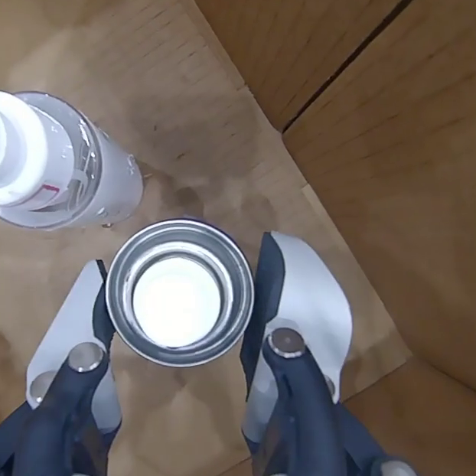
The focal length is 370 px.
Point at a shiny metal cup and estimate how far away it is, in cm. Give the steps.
Position in the image: (188, 239)
Opposite edges: (105, 293), (253, 293)
Span in pixels = 253 − 105 = 148 px
Real span ≈ 3.7 cm
Distance from the camera = focal length × real span ÷ span in pixels = 370 × 3.7 ÷ 148 = 9.2 cm
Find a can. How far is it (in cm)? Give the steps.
Position in the image: (178, 284)
Opposite edges: (105, 293), (253, 293)
Span in pixels = 253 − 105 = 148 px
Real span ≈ 3.7 cm
Distance from the camera = focal length × real span ÷ span in pixels = 370 × 3.7 ÷ 148 = 9.2 cm
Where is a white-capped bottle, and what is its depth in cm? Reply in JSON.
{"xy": [25, 154], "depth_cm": 8.4}
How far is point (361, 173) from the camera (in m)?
0.131
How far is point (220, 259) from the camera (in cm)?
9.3
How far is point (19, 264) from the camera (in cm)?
20.1
